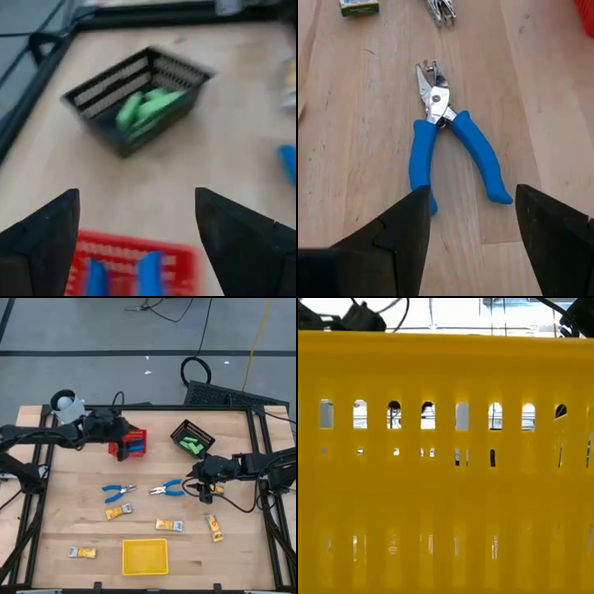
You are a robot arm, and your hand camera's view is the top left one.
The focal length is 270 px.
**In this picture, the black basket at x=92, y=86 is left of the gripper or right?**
Left.

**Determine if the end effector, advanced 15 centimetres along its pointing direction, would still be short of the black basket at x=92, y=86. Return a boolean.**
True

